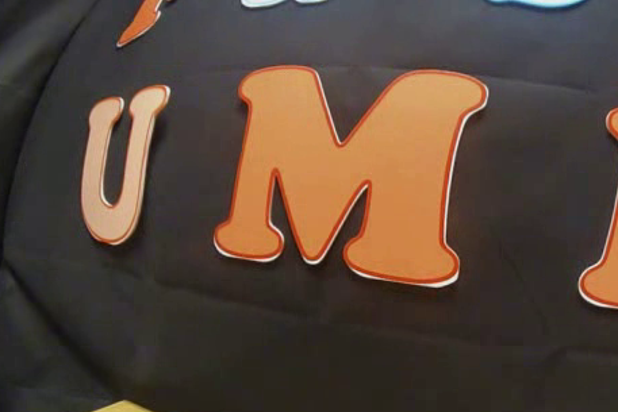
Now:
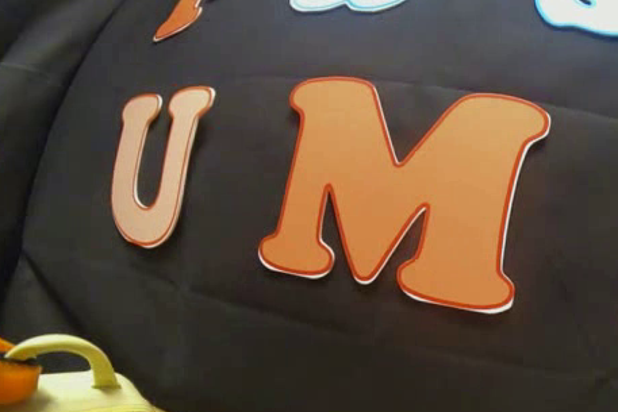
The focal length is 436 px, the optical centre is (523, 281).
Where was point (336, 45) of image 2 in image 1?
[282, 36]
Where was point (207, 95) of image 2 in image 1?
[163, 93]
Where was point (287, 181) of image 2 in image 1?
[237, 169]
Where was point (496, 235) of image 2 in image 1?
[439, 208]
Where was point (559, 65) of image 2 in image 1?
[498, 39]
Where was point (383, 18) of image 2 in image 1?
[327, 7]
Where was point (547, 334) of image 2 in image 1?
[496, 306]
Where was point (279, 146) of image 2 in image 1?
[230, 136]
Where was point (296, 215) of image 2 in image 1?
[247, 201]
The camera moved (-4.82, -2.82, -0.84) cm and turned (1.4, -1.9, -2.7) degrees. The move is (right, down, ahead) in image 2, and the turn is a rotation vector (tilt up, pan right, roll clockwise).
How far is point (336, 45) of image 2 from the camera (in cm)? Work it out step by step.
Match in image 1: (282, 36)
Lens distortion: too large to triangulate
Estimated depth ≈ 50.2 cm
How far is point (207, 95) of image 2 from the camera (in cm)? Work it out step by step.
Match in image 1: (163, 93)
Lens distortion: too large to triangulate
Estimated depth ≈ 49.6 cm
